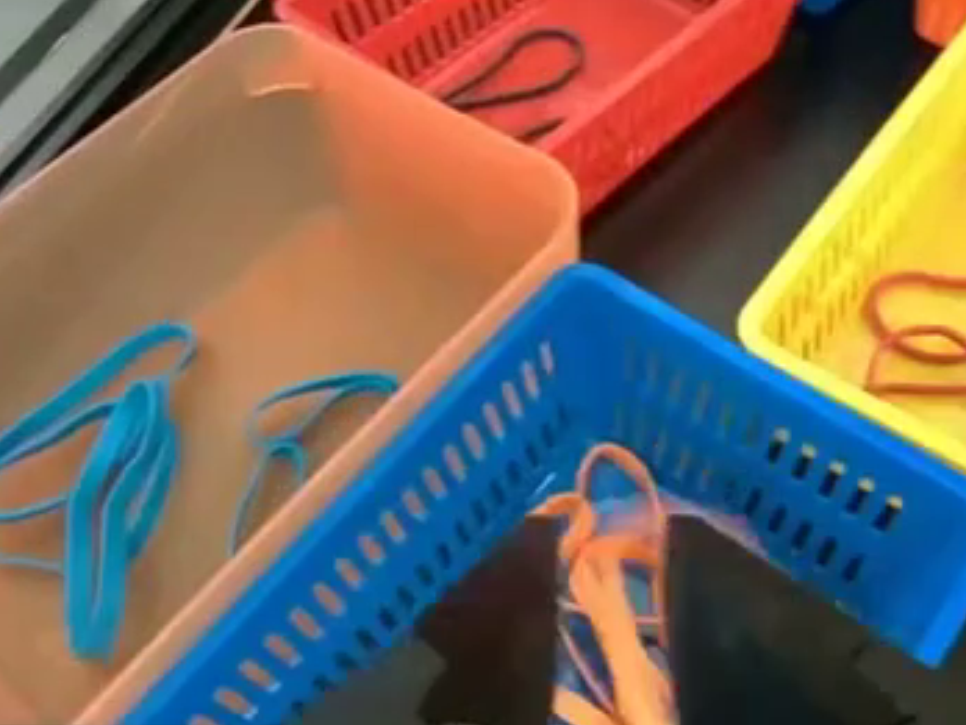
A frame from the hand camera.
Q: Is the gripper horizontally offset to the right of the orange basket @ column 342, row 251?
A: yes
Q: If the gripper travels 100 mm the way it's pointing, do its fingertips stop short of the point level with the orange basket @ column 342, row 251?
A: yes
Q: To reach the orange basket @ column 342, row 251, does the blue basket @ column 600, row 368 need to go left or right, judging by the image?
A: left
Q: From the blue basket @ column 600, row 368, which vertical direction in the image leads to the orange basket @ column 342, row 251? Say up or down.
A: up
